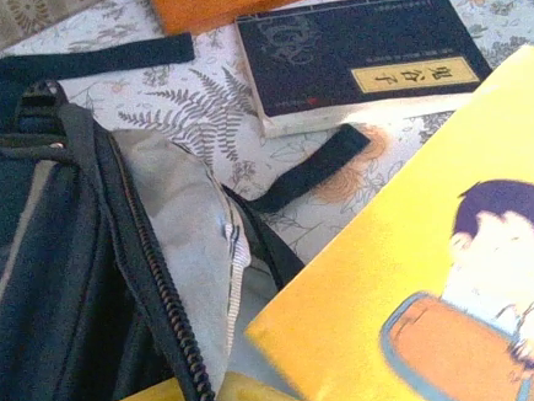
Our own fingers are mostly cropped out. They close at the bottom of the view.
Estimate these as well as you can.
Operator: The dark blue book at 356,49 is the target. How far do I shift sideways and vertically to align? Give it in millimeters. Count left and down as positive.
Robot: (-123, -30)
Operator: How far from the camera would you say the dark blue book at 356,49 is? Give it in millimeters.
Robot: 386
